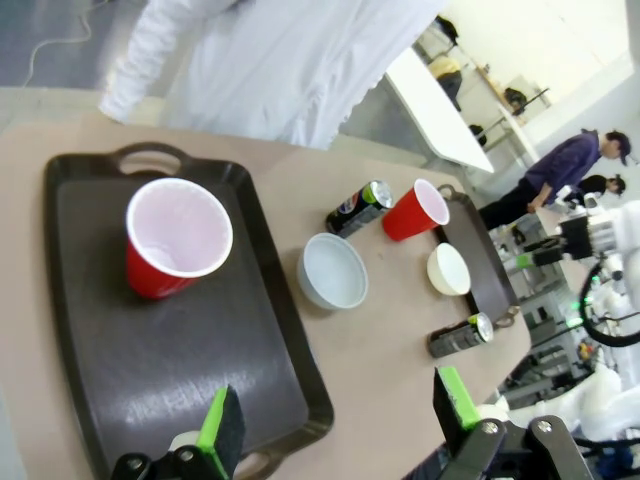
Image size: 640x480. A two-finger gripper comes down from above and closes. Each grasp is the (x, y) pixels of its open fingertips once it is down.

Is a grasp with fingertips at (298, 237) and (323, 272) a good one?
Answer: Yes

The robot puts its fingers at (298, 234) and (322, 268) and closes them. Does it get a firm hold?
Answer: Yes

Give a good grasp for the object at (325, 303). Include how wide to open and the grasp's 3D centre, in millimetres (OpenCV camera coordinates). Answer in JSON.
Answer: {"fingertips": [[293, 234], [318, 274]], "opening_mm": 68, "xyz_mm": [-20, 13, 517]}

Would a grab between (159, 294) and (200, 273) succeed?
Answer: No

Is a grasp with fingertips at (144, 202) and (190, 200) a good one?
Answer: No

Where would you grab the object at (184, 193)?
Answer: [[103, 256], [153, 250]]

